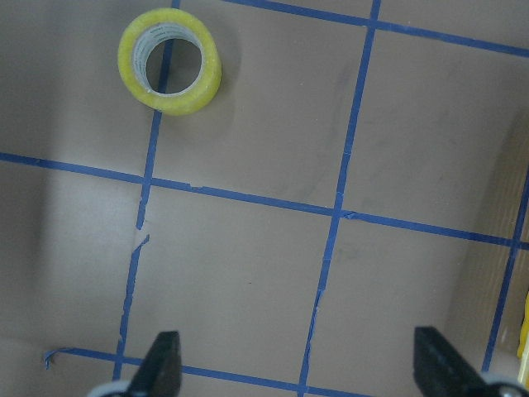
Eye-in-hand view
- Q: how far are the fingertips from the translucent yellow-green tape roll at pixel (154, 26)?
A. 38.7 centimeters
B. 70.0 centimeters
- A
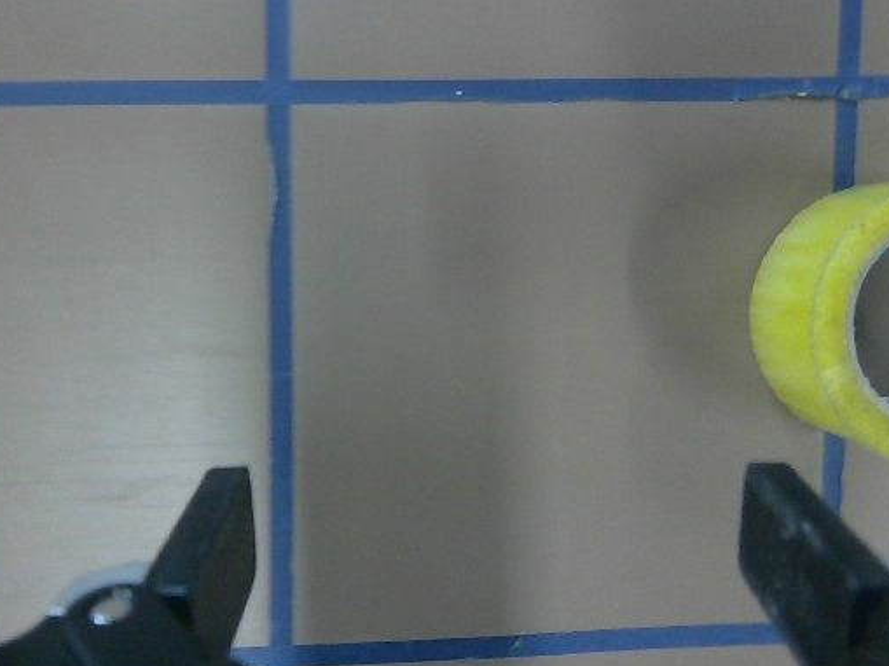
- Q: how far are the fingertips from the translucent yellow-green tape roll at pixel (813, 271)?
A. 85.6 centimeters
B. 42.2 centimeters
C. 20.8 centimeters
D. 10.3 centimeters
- C
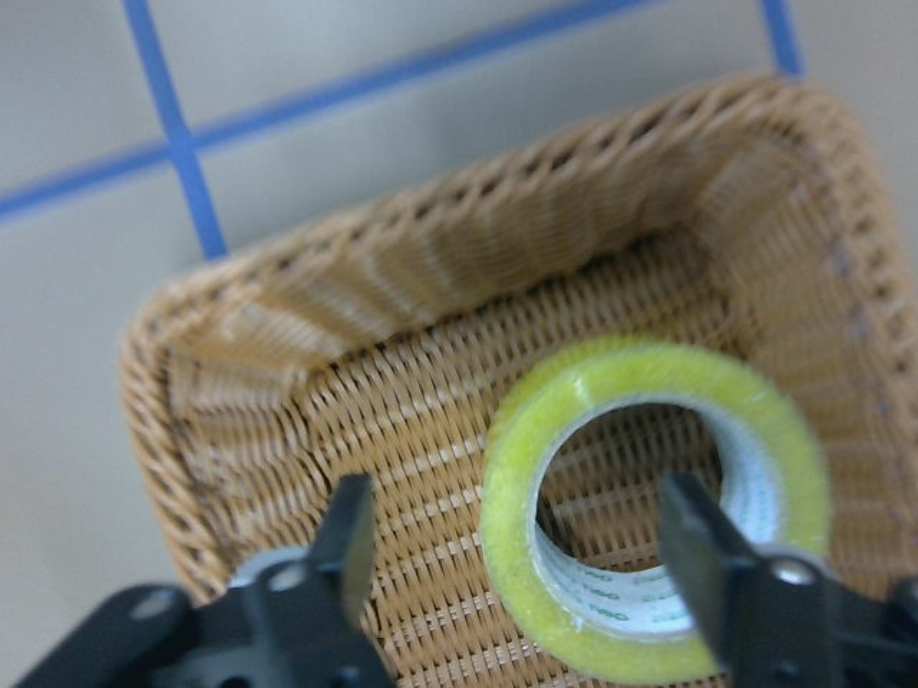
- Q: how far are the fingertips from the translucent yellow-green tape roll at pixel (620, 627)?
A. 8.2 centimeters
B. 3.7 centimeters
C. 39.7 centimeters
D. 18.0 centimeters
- A
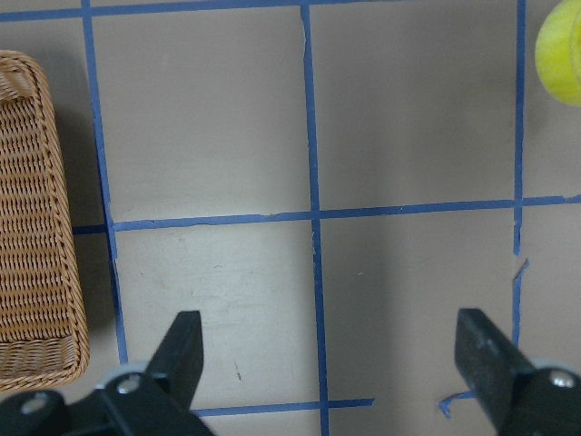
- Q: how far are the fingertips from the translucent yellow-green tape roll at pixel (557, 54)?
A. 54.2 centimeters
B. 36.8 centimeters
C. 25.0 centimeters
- B
